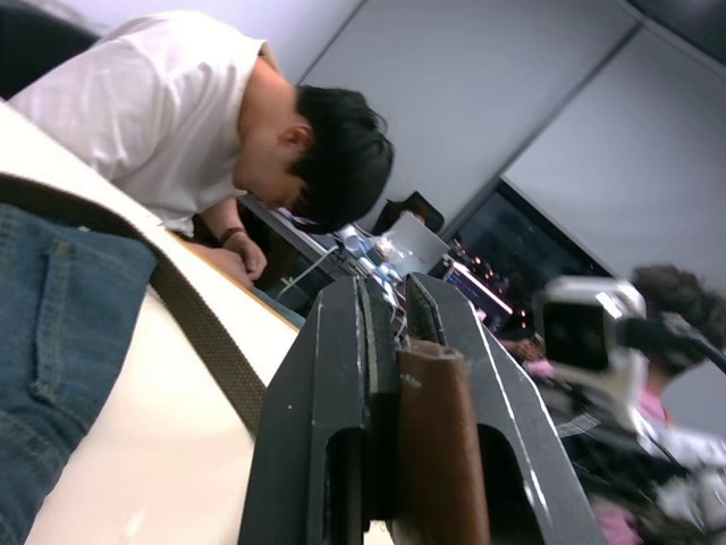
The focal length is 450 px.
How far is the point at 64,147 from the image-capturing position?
54.4 cm

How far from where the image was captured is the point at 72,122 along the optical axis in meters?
0.559

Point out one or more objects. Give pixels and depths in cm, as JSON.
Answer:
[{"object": "person", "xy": [228, 126], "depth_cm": 75.1}]

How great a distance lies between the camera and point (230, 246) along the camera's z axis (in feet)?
2.955

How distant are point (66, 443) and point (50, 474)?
1.8 centimetres

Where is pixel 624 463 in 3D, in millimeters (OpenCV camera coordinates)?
(130, 95, 218)

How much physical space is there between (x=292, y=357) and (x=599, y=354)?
22.0cm

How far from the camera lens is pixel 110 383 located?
0.283 m

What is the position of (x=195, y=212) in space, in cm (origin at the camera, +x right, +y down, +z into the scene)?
(-31.2, -11.1, 84.0)

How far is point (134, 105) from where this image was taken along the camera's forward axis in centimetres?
60.8

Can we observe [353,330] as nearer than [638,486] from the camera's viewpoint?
Yes

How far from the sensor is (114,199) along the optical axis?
0.514 metres

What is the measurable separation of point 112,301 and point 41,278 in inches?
1.87

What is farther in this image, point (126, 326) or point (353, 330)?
point (126, 326)

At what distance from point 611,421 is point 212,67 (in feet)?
2.333

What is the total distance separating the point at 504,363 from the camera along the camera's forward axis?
6.7 centimetres

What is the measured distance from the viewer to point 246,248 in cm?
90.2

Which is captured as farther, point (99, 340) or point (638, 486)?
point (99, 340)
